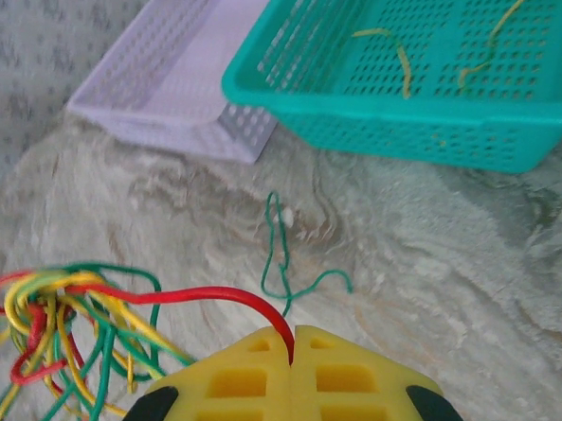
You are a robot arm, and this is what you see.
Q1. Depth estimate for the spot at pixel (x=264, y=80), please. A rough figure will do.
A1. 13 in

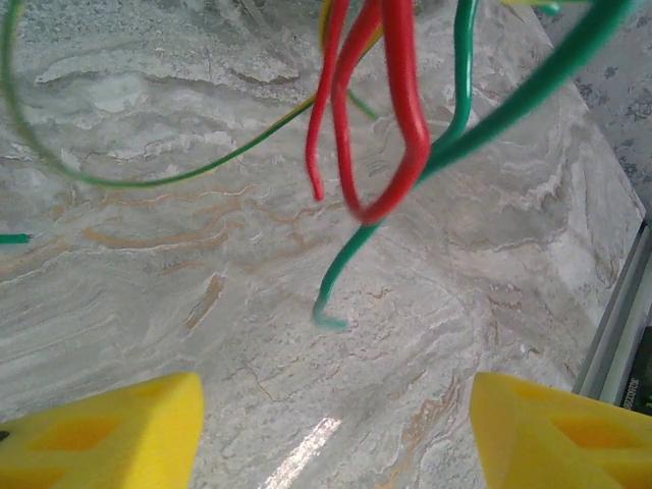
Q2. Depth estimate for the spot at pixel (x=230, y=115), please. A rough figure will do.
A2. 7 in

